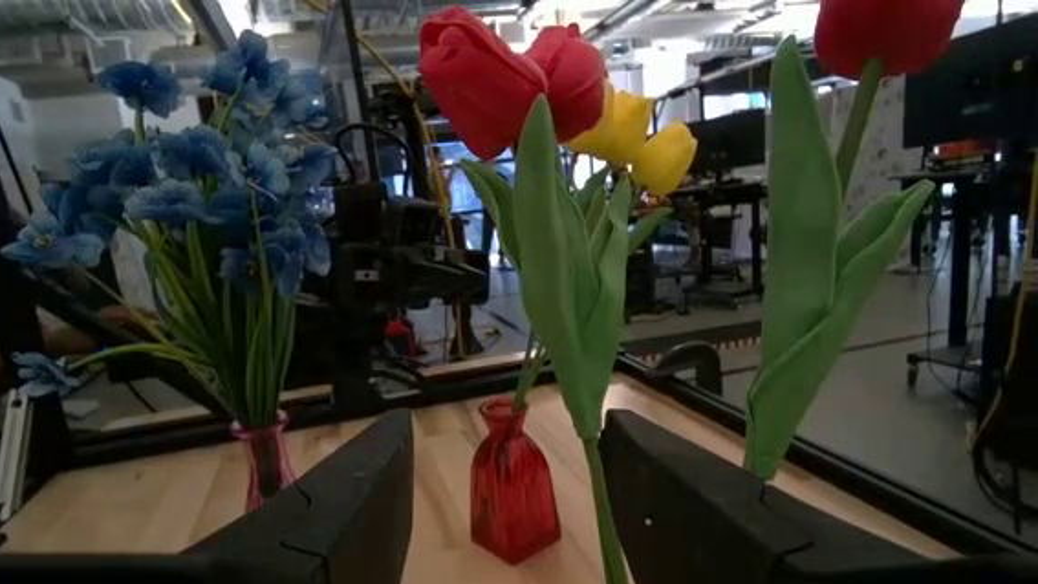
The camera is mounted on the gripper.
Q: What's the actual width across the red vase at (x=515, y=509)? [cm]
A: Just about 5.8 centimetres.
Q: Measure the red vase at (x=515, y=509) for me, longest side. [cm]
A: It's about 11.4 centimetres long.
